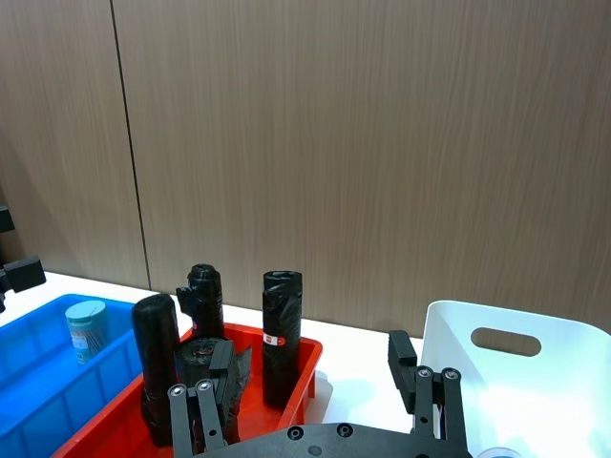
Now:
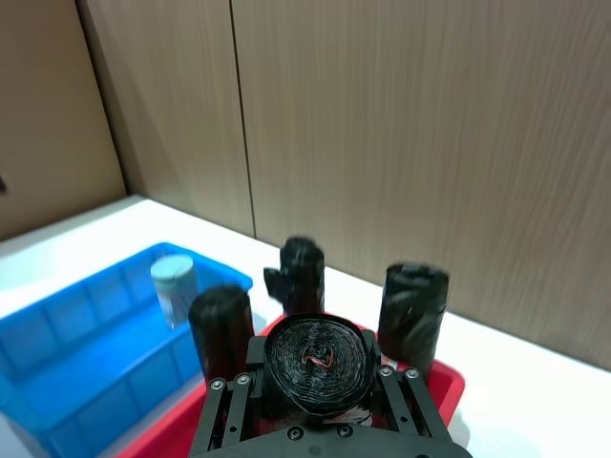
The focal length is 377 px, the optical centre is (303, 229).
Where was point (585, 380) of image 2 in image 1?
hidden
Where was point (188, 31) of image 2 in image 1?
[84, 118]
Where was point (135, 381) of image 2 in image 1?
[69, 397]
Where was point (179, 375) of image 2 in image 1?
[104, 396]
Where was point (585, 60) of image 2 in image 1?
[363, 146]
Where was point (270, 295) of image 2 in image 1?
[182, 310]
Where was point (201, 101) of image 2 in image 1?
[96, 174]
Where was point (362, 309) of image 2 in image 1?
hidden
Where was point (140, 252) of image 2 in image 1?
[45, 304]
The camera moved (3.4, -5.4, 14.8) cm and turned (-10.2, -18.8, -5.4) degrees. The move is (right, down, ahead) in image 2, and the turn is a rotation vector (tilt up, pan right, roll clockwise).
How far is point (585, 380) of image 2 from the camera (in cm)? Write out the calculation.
Same point in image 1: hidden, so can't triangulate
Estimated depth ≈ 38.3 cm
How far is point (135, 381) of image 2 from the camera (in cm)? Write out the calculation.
Same point in image 1: (69, 397)
Lens distortion: small
With the camera's turn undone = (69, 397) rotated by (10.2, 18.8, 5.4) degrees = (214, 292)
Parallax in y = 292 − 381 = -89 px
Pixels from centre = 292 − 229 = 63 px
Depth = (focal length × move down − pixels from centre × move ahead) / parallax = (377 × (-5.4) − 63 × 14.8) / (-89) = (-2035.8 − 932.4) / (-89) = -2968.2 / (-89) = 33.4 cm
